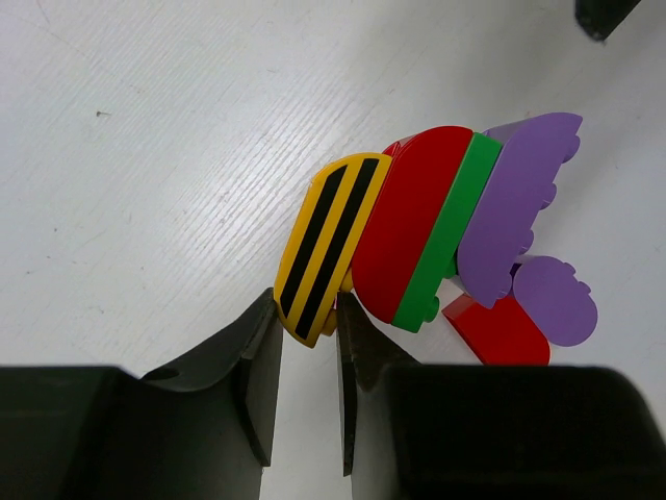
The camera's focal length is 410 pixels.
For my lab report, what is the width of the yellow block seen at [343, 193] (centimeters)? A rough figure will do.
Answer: 2 centimeters
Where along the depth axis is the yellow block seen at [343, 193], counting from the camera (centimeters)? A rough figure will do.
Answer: 12 centimeters
